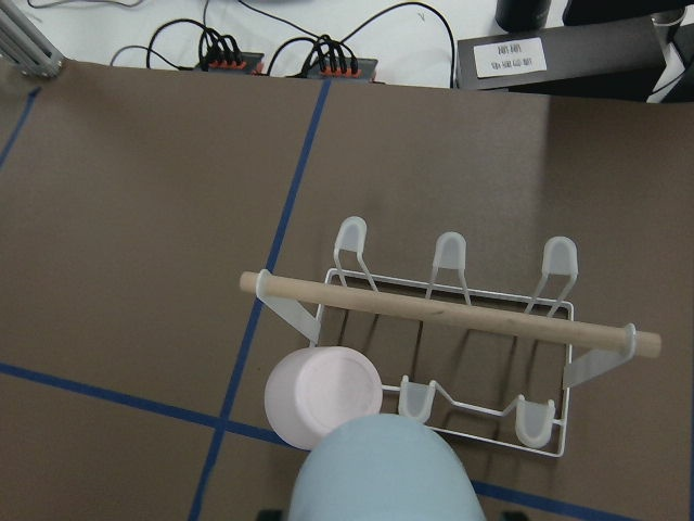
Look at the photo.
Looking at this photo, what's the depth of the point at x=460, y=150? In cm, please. It's roughly 53 cm from the lens.
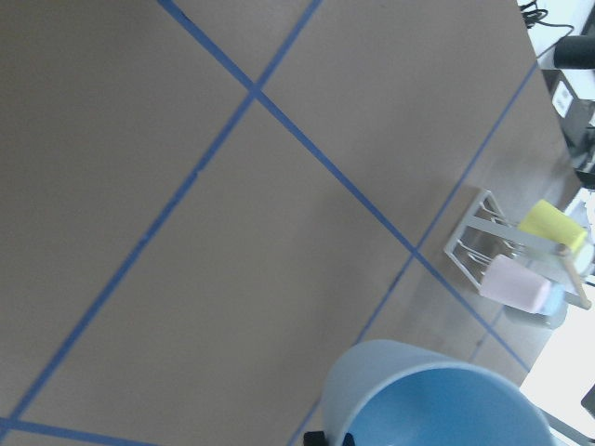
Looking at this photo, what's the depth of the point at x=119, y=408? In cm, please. It's roughly 51 cm from the lens.
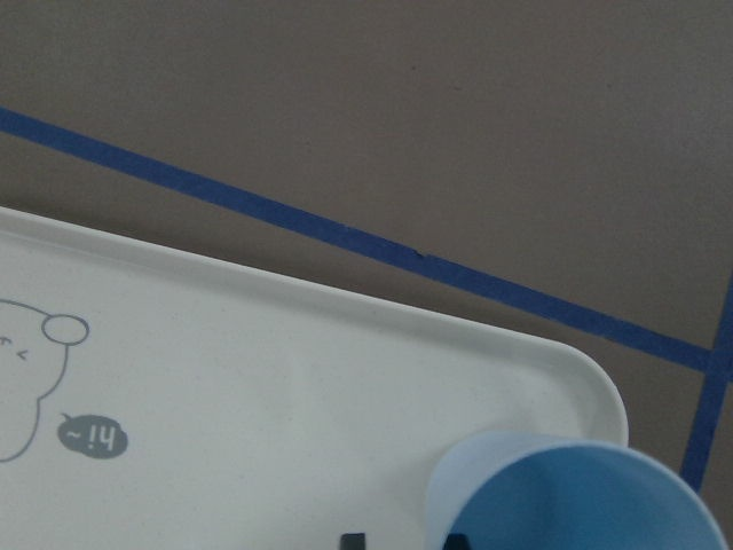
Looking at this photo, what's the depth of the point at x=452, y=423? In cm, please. It's roughly 21 cm from the lens.
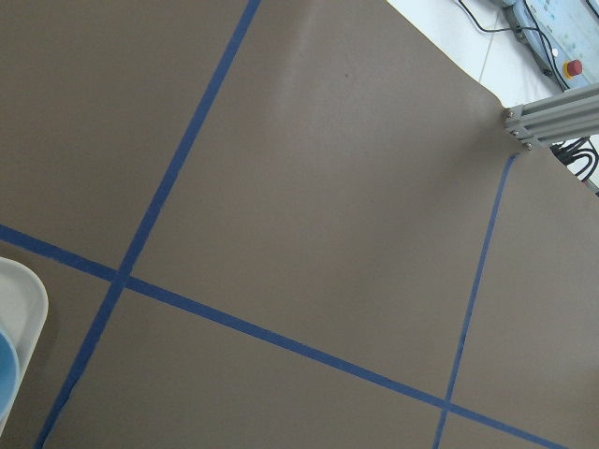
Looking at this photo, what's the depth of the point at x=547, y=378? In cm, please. It's roughly 62 cm from the lens.
